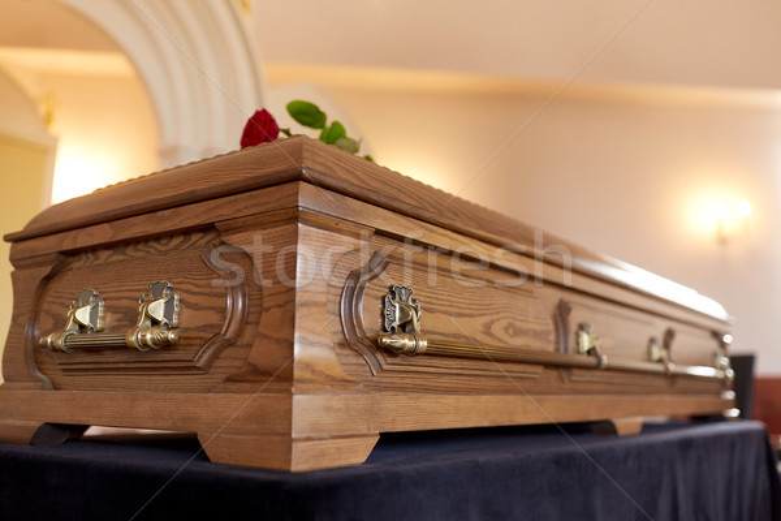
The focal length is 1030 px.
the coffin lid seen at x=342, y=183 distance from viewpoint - 254 cm
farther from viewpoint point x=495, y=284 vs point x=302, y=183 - point x=495, y=284
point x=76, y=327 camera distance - 294 cm
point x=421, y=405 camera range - 270 cm
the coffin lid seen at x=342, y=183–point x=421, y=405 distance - 63 cm
